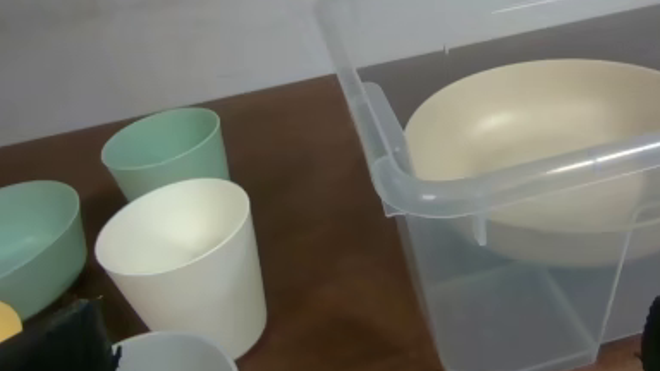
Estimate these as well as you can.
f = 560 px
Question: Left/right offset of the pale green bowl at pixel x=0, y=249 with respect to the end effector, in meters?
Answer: The sideways correction needed to align the end effector with the pale green bowl at pixel x=0, y=249 is 0.286 m left.

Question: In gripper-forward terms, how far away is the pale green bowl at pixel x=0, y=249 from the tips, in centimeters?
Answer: The approach depth from the fingertips to the pale green bowl at pixel x=0, y=249 is about 26.1 cm.

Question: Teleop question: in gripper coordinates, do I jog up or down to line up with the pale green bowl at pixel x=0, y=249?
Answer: In the gripper's own frame, the vertical direction toward the pale green bowl at pixel x=0, y=249 is down.

